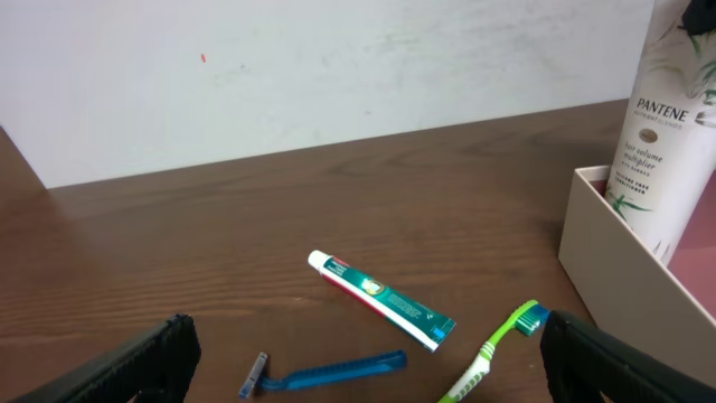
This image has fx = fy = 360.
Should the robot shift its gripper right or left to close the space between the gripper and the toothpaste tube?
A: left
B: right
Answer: B
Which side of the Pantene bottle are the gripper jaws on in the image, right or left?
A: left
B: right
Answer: A
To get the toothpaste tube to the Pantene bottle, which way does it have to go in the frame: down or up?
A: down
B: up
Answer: B
